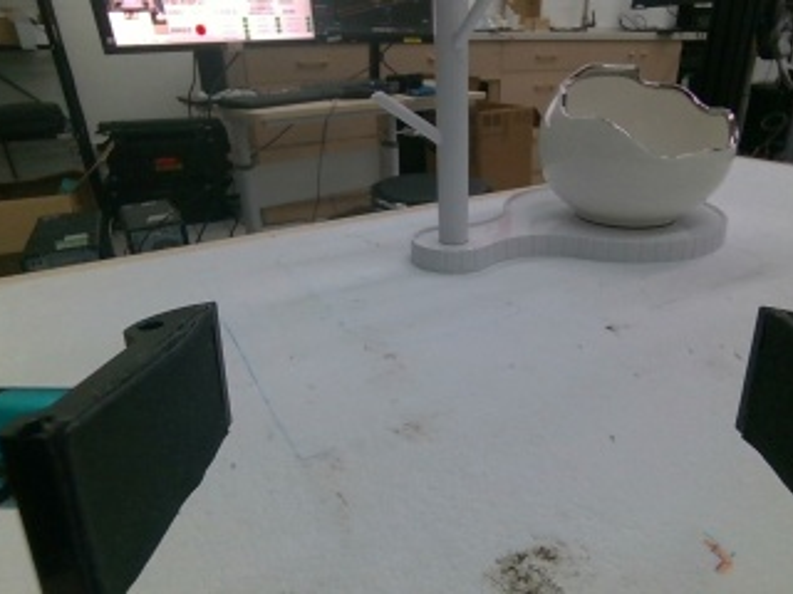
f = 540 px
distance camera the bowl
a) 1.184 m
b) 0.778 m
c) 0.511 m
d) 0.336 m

d) 0.336 m

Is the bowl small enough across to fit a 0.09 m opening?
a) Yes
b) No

b) No

